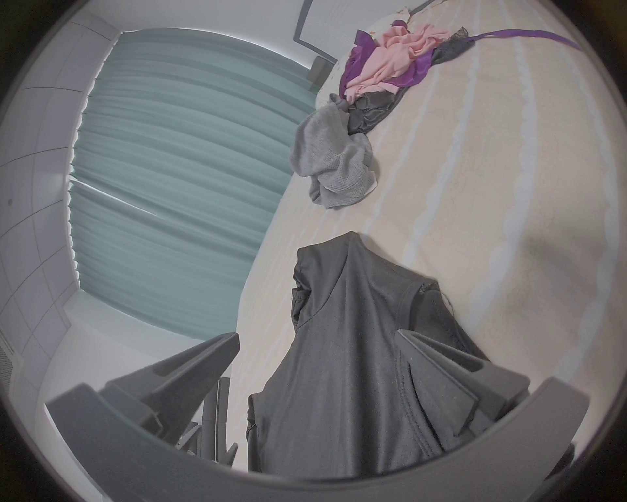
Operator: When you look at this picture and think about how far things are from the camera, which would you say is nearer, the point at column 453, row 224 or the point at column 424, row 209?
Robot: the point at column 453, row 224
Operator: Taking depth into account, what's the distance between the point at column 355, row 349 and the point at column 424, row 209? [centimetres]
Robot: about 15.5 centimeters
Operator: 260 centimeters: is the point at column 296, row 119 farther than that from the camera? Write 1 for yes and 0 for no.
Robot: 0
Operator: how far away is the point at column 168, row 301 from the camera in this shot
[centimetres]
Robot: about 158.8 centimeters
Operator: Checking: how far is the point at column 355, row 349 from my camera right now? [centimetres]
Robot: about 15.5 centimeters
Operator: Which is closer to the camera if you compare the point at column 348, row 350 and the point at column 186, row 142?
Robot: the point at column 348, row 350
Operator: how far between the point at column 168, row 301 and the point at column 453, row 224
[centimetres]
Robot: about 243.5 centimeters
